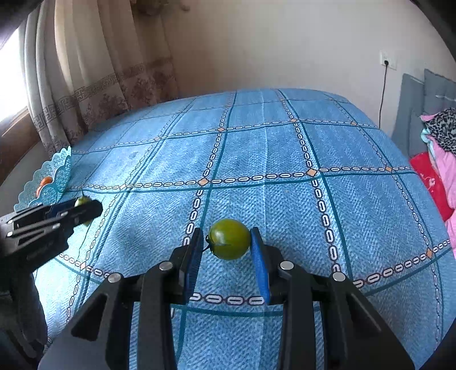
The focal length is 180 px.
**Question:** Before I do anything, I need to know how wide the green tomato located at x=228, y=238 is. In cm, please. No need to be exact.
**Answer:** 3 cm or so.

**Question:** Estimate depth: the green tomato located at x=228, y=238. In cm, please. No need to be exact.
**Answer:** Estimated at 11 cm.

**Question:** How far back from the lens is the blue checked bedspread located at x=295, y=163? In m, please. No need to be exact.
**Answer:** 0.20 m.

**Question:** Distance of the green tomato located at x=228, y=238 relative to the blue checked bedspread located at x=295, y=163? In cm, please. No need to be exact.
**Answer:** Roughly 14 cm in a straight line.

